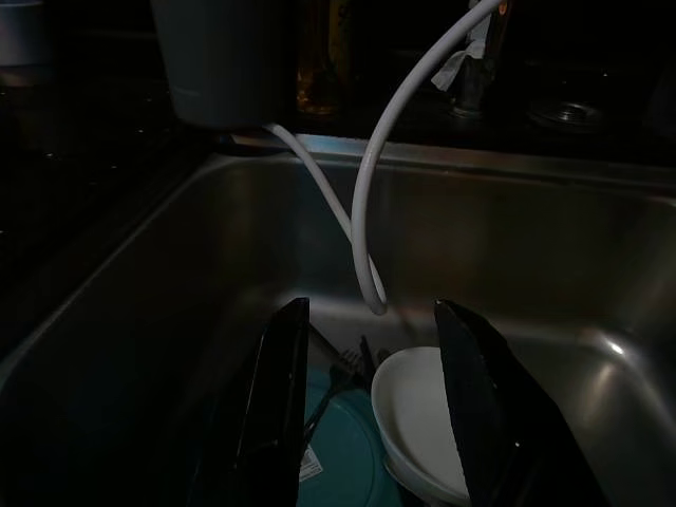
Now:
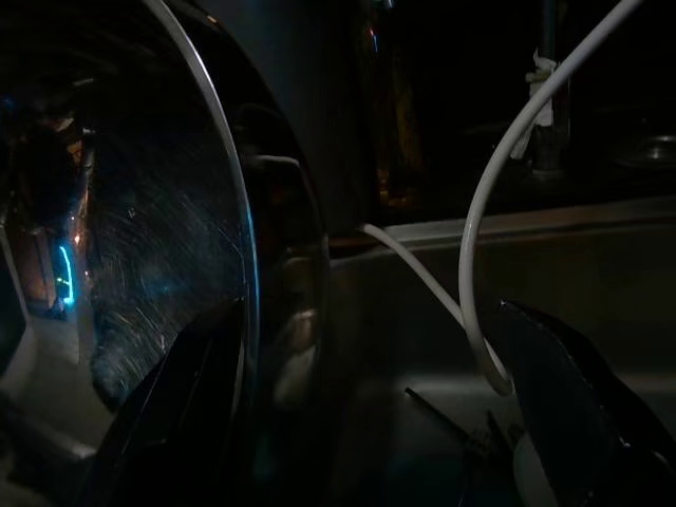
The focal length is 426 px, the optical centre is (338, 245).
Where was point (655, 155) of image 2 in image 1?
[565, 117]
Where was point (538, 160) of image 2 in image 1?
[461, 96]
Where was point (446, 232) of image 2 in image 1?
[357, 152]
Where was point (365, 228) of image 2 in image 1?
[274, 129]
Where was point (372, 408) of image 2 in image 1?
[251, 317]
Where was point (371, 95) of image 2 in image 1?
out of view
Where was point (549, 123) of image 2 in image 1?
[480, 56]
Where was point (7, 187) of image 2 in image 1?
out of view
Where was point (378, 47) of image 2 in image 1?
out of view
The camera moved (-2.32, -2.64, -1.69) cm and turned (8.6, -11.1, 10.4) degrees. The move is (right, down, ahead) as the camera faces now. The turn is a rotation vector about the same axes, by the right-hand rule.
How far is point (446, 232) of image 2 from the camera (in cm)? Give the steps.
Same point in image 1: (357, 152)
Lens distortion: small
With the camera's turn undone = (357, 152) rotated by (-8.6, 11.1, -10.4) degrees = (428, 206)
Parallax in y = 206 − 232 = -26 px
Pixels from centre = 206 − 245 = -39 px
Depth = (focal length × move down − pixels from centre × move ahead) / parallax = (426 × (-2.64) − (-39) × (-1.69)) / (-26) = (-1124.64 − 65.91) / (-26) = -1190.55 / (-26) = 45.8 cm
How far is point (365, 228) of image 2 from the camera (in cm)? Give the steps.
Same point in image 1: (274, 129)
Lens distortion: small
With the camera's turn undone = (274, 129) rotated by (-8.6, 11.1, -10.4) degrees = (344, 202)
Parallax in y = 202 − 228 = -26 px
Pixels from centre = 202 − 245 = -43 px
Depth = (focal length × move down − pixels from centre × move ahead) / parallax = (426 × (-2.64) − (-43) × (-1.69)) / (-26) = (-1124.64 − 72.67) / (-26) = -1197.31 / (-26) = 46.1 cm
